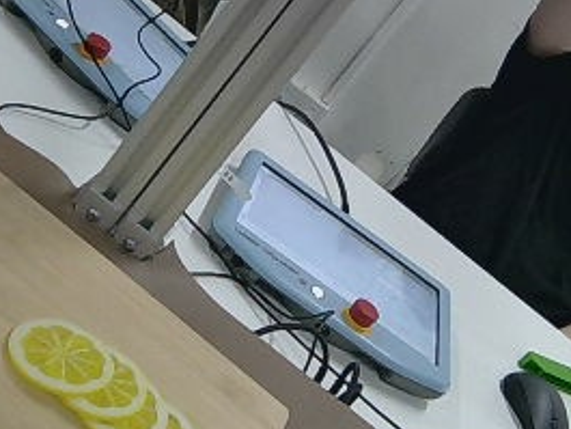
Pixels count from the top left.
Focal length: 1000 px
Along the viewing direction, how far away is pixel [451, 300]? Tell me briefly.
It's about 126.9 centimetres away.

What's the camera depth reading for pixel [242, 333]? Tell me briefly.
71.6 centimetres.

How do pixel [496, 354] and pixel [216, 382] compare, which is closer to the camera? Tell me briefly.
Pixel [216, 382] is the nearer one.

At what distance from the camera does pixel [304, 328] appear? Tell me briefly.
95.0 centimetres or so.

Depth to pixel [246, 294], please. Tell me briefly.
It's about 96.5 centimetres away.

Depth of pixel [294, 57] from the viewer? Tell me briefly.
The depth is 62.5 centimetres.

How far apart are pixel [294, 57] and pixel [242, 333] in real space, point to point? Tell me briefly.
~20.8 centimetres

